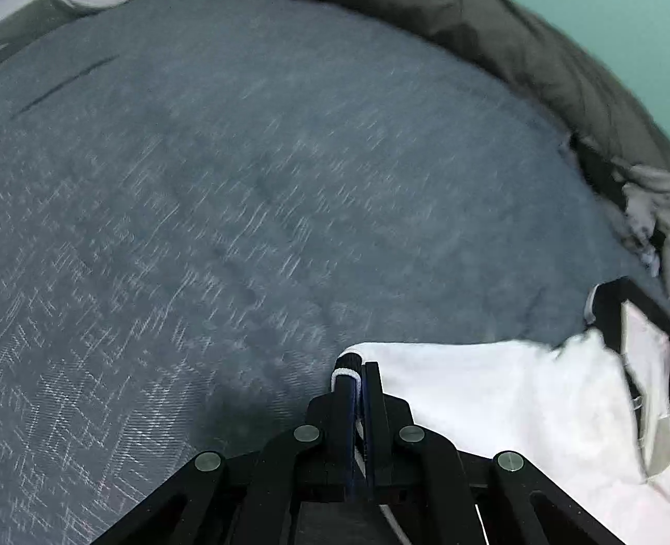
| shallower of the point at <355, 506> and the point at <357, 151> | The point at <355, 506> |
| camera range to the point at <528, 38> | 42.3 centimeters |
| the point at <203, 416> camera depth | 12.8 centimeters |
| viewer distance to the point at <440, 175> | 26.8 centimeters |
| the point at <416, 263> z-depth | 20.8 centimeters |
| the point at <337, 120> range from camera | 27.4 centimeters |
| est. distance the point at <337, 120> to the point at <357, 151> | 4.7 centimeters |
